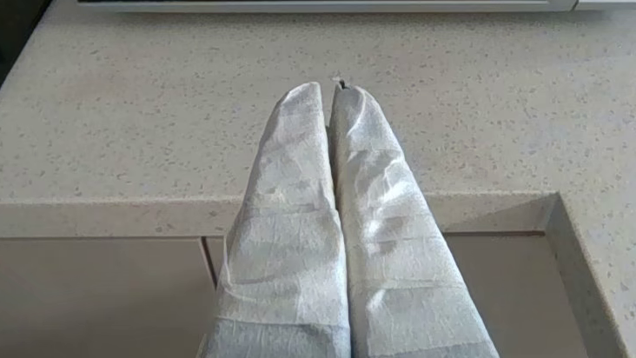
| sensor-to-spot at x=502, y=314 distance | 17 in |
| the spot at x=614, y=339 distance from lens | 12 in |
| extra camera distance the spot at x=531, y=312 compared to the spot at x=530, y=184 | 2 in |
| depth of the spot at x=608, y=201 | 14 in |
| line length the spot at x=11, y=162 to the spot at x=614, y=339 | 15 in |
